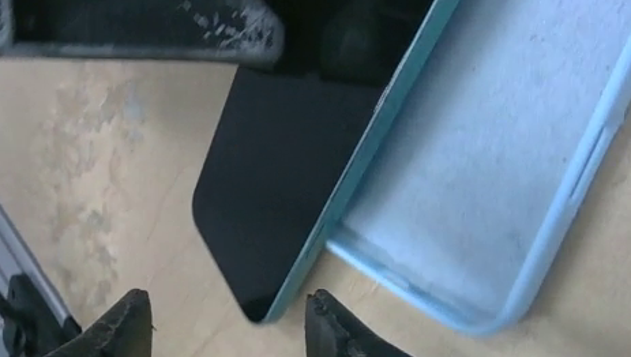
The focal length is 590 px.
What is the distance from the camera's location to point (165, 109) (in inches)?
10.71

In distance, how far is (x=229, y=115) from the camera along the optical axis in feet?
0.75

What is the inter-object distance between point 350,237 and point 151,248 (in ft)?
0.42

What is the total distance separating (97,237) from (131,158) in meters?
0.06

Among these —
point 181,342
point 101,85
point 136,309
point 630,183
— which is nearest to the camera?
point 136,309

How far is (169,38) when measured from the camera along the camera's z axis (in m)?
0.17

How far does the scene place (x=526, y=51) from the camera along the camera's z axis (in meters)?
0.16

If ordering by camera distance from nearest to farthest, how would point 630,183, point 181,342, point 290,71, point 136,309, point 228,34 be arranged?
1. point 136,309
2. point 630,183
3. point 228,34
4. point 290,71
5. point 181,342

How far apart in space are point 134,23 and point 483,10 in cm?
9.6

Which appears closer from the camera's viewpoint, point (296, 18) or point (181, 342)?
point (296, 18)

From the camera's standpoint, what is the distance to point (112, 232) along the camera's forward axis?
31.4 cm

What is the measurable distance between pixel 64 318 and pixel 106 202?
3.93 inches

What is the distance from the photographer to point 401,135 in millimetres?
189

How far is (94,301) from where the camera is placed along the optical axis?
0.33m

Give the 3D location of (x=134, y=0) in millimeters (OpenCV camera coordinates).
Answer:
(-52, -51, 169)

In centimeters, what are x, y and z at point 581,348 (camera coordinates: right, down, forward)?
(6.7, 4.3, 15.6)

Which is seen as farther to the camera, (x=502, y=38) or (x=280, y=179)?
(x=280, y=179)

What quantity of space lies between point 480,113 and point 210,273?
0.453 ft

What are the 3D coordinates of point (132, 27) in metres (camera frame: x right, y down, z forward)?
(-0.053, -0.043, 0.169)

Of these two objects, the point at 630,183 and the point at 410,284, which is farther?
the point at 410,284

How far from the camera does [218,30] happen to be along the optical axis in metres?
0.18

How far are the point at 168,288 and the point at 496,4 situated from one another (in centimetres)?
19.1

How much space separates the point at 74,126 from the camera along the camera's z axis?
13.21 inches
